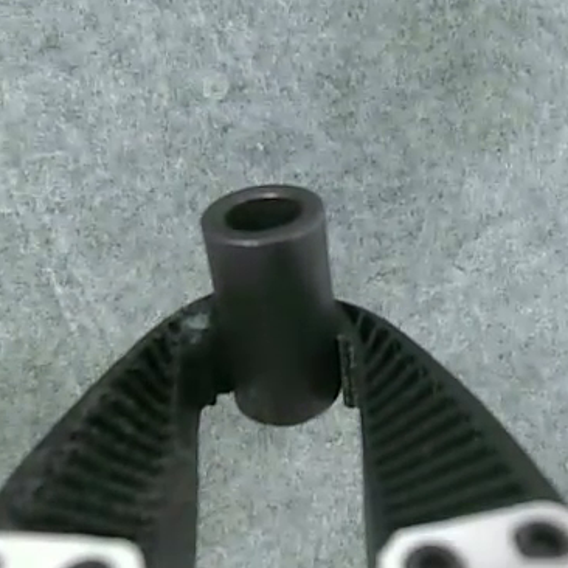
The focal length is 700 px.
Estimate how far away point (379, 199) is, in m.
0.277
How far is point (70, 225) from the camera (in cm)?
24.3
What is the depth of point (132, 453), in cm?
9.5
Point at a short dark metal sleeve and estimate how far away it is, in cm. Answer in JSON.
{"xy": [275, 308], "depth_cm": 11.6}
